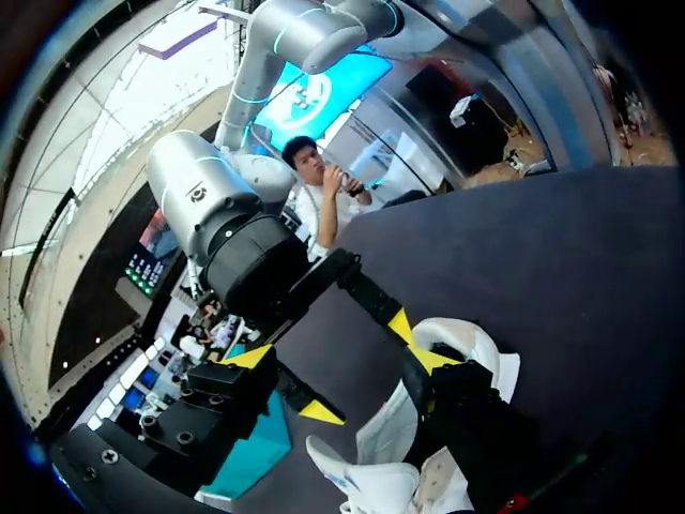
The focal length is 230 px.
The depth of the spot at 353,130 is 131 in.
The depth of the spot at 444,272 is 14 in.
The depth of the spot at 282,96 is 49 in.
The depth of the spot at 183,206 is 7 in.
